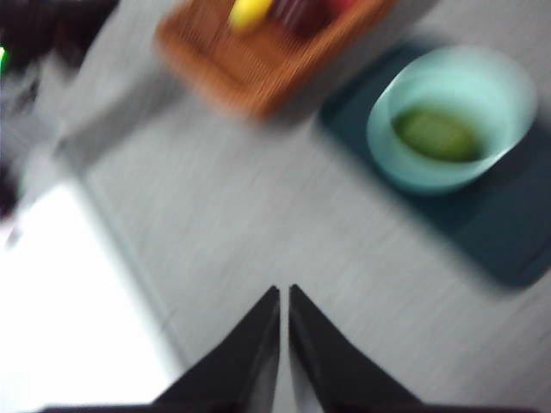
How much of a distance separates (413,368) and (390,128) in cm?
21.1

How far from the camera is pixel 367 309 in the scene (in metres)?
0.337

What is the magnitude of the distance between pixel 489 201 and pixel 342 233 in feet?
0.444

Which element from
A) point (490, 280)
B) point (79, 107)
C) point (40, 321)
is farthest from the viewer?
point (79, 107)

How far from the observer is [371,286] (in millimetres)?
345

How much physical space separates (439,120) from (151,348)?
13.13 inches

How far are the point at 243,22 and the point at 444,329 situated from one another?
39.5cm

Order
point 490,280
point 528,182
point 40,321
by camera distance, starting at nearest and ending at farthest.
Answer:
point 490,280 → point 528,182 → point 40,321

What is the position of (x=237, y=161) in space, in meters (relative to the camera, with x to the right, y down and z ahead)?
(-0.051, -0.050, 0.437)

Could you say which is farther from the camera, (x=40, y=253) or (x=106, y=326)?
(x=40, y=253)

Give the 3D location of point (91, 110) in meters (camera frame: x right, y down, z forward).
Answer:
(-0.256, -0.128, 0.524)

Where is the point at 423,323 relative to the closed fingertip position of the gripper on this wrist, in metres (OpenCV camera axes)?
(0.116, 0.069, 0.200)

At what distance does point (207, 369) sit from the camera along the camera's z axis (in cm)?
7.6

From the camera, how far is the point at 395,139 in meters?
0.362

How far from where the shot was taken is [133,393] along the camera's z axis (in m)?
0.343

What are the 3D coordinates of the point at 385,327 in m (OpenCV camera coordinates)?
(0.087, 0.103, 0.328)

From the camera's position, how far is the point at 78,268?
0.414m

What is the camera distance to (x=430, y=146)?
0.346 m

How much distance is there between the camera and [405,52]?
17.89 inches

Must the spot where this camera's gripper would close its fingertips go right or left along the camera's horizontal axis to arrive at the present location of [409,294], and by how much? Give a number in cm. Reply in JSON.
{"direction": "right", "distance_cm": 10.8}

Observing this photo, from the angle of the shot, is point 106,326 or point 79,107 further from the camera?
point 79,107

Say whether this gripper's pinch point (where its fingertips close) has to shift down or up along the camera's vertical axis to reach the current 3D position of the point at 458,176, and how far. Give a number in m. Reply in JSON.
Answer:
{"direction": "up", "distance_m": 0.053}

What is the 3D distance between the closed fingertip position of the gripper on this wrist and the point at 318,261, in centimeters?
24.6

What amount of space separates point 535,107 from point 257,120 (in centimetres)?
28.6

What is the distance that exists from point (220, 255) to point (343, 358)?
0.319 meters

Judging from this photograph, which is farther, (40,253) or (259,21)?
(259,21)

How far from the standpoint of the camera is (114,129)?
0.500 m
